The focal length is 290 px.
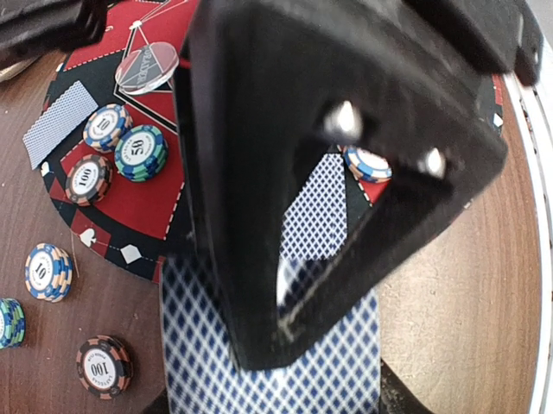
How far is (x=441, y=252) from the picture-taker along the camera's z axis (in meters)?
0.165

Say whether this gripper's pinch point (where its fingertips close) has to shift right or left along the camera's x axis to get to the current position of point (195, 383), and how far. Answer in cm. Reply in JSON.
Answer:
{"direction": "left", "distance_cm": 2.2}

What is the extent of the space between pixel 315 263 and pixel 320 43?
5.6 cm

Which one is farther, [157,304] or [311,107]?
[157,304]

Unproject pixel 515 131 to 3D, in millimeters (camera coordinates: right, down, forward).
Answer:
(204, -74, 194)

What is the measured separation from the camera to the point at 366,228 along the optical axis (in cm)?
6.1

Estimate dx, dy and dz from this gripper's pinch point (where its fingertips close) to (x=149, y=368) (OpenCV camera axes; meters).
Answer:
(-0.085, 0.042, 0.057)

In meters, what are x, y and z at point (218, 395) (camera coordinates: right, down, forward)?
(-0.016, 0.044, 0.061)

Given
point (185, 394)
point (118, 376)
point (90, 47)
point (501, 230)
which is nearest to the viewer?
point (185, 394)

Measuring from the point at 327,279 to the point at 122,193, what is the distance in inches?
6.91

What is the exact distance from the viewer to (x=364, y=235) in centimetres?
6.1

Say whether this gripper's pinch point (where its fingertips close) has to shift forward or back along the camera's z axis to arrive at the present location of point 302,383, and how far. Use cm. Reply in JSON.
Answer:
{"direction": "back", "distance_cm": 2.7}

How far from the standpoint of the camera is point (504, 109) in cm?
20.1

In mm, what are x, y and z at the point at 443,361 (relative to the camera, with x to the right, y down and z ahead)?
(97, 89, 144)

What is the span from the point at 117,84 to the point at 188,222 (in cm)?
16.3

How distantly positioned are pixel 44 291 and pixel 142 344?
82 millimetres

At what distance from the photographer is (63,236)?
17.9 centimetres

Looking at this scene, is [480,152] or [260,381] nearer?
[480,152]

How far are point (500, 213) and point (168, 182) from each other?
0.776 ft

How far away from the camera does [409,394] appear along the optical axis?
63 mm

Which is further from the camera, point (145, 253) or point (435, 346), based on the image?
point (145, 253)

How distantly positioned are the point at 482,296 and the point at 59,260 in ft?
0.934

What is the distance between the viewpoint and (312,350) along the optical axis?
0.068 metres

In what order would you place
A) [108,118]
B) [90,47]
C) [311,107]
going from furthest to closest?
[90,47], [108,118], [311,107]

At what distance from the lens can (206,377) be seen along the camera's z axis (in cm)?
6.1

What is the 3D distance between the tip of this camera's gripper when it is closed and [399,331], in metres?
0.090

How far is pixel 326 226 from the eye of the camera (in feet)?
0.550
